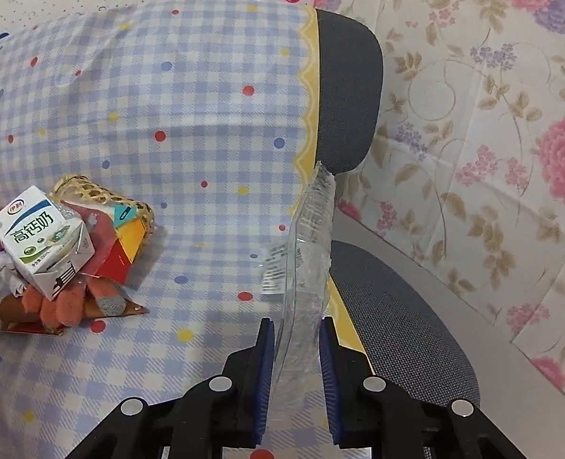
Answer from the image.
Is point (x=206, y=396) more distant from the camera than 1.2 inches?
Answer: Yes
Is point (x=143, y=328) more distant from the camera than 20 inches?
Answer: No
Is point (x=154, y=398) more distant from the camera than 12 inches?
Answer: No
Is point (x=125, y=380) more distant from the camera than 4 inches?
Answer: Yes
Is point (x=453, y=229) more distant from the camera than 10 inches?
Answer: Yes
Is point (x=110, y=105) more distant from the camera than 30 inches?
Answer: No
